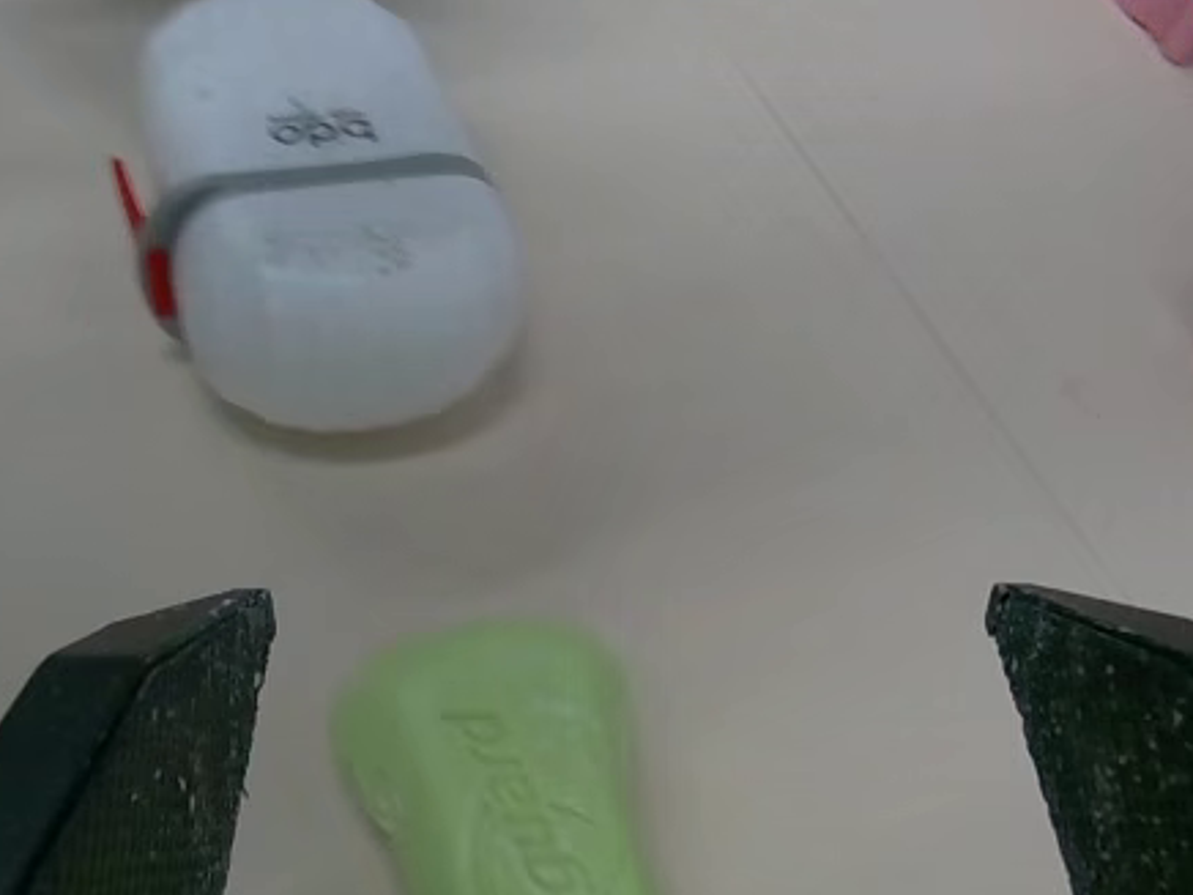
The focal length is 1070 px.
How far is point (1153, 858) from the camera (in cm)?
7.7
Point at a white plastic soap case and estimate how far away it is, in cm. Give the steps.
Location: (343, 305)
Edges: (178, 230), (480, 177)
Size in the image = √((480 - 178)² + (230 - 177)²) = 307 px
True size ≈ 6.0 cm
Depth = focal length · true size / size in the image = 1070 · 6.0 / 307 = 20.9 cm
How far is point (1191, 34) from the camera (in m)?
0.355
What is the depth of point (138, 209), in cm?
24.5
